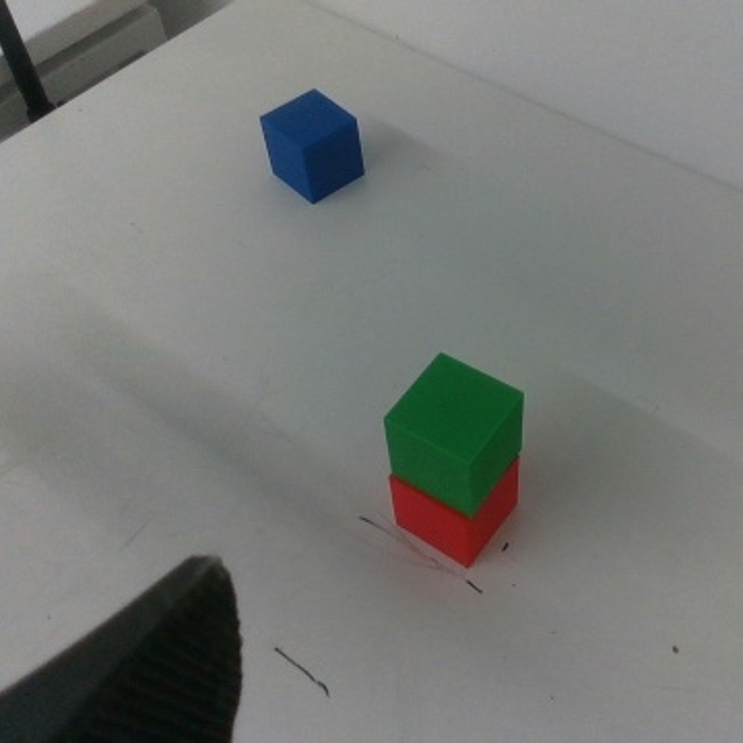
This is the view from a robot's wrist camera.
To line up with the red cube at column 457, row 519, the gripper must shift left.
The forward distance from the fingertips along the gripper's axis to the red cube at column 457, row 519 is thirty-two centimetres.
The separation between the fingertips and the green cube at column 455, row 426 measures thirty-two centimetres.
